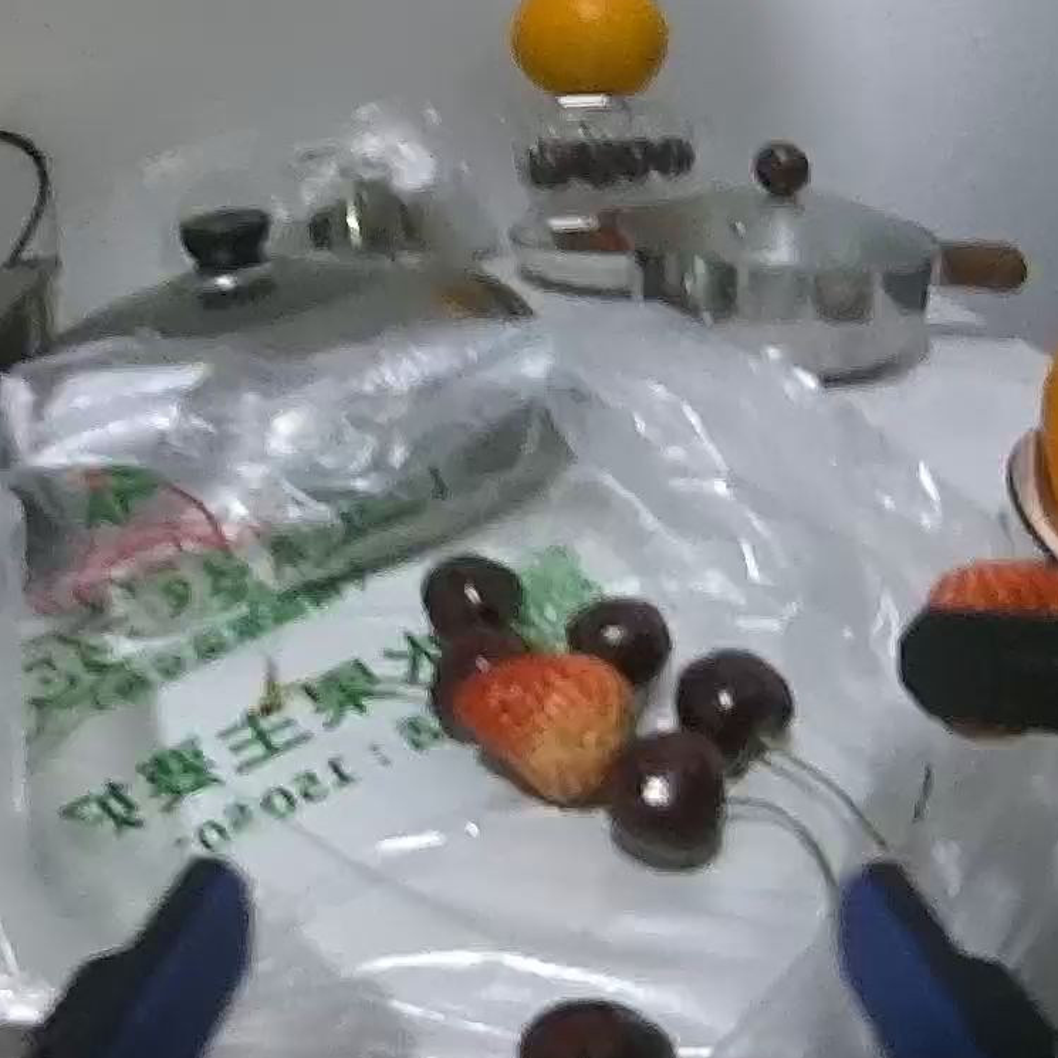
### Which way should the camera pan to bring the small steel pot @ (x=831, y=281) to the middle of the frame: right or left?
right

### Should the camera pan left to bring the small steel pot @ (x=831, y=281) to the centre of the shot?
no

